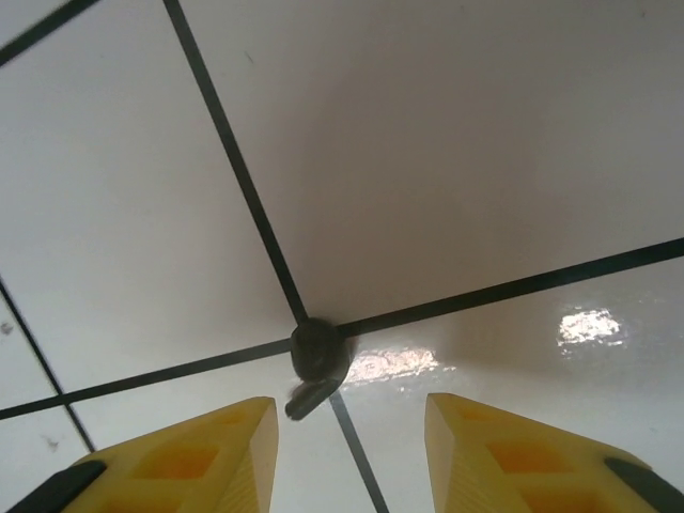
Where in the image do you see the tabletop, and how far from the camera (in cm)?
[480, 160], 9.0 cm

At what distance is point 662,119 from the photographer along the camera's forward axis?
0.080 m

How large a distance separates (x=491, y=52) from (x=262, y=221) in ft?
0.210

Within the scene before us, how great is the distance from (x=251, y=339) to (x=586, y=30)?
0.105 metres

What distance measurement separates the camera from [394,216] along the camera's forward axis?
9.8 cm

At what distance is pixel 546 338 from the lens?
9.7 centimetres

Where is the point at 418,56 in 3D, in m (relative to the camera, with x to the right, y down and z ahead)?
(0.016, -0.043, 0.087)

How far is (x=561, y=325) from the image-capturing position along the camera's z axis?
0.313ft

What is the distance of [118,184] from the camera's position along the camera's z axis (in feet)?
0.379

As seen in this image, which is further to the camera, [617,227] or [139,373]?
[139,373]

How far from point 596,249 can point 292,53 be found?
7.9 centimetres

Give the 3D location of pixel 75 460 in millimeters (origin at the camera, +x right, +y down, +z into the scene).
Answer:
(-99, 74, 155)

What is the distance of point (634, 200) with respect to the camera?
0.085 metres

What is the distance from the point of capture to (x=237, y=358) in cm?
12.2

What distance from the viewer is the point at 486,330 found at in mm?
101

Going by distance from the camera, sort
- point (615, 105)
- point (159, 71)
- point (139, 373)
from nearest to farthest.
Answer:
point (615, 105)
point (159, 71)
point (139, 373)

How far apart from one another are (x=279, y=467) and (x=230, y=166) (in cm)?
9.2

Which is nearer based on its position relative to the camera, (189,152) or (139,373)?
(189,152)

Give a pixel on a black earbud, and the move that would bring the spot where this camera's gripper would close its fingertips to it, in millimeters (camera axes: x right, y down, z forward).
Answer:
[316,358], offset (-8, -10, 12)
